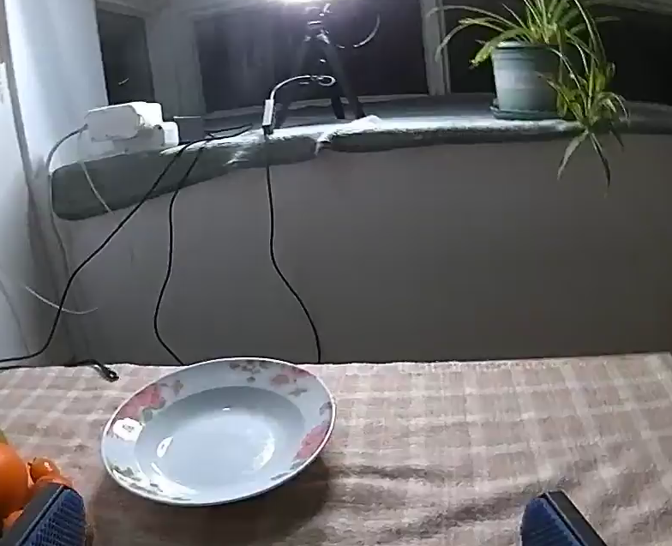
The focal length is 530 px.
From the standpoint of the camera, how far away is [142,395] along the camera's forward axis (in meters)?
0.43

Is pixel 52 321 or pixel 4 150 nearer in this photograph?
pixel 4 150

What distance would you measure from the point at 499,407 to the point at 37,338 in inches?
27.69

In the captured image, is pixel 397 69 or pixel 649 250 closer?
pixel 649 250

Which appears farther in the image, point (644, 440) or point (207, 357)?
point (207, 357)

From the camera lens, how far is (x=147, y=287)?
792 mm

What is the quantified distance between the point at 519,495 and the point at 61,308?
77.6 centimetres

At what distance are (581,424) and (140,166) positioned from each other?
0.65 meters

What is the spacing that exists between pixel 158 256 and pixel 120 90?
0.66 meters

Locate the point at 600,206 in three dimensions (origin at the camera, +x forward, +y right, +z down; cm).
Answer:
(69.9, 38.4, -10.6)

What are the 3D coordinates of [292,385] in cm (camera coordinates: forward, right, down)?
(43.8, -3.6, 9.4)

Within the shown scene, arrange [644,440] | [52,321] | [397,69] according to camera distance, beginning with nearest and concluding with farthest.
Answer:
[644,440] → [52,321] → [397,69]

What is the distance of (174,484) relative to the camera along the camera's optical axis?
13.94 inches

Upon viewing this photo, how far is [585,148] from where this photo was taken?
672 millimetres

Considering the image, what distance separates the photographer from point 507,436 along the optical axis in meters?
0.39

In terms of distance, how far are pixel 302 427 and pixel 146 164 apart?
0.49 meters

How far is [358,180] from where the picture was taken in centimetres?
71.4

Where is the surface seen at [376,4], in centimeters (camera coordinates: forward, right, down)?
(132.6, 12.1, -74.5)

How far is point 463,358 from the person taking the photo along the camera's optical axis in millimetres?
803

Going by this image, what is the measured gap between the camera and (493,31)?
75.3cm

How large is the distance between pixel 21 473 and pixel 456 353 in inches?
25.16

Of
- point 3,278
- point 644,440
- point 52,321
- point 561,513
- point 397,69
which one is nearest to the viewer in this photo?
point 561,513

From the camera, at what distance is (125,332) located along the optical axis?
824 millimetres
